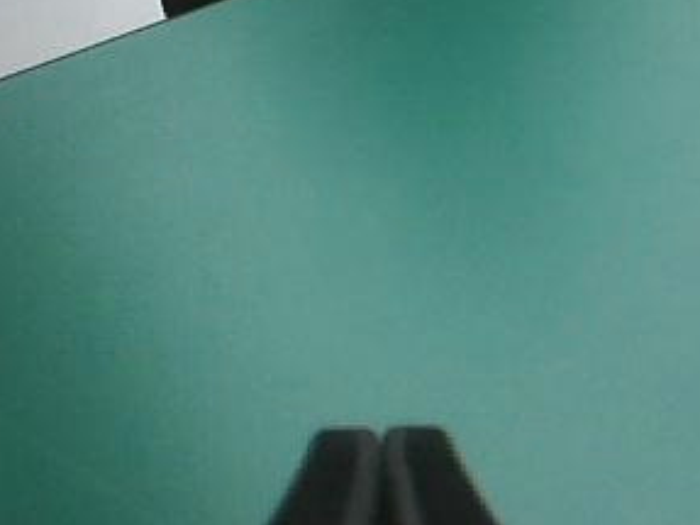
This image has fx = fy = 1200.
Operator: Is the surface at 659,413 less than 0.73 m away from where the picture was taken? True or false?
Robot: True
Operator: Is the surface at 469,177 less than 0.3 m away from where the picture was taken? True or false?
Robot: False
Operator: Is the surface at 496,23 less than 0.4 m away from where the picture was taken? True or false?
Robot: False
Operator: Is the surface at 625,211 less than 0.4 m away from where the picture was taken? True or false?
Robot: False
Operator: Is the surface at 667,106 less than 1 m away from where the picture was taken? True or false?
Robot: True
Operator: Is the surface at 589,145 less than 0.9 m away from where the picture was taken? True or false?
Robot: True
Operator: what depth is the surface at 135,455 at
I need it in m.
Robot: The depth is 0.544 m.
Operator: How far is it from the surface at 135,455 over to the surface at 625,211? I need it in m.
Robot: Around 0.257 m.
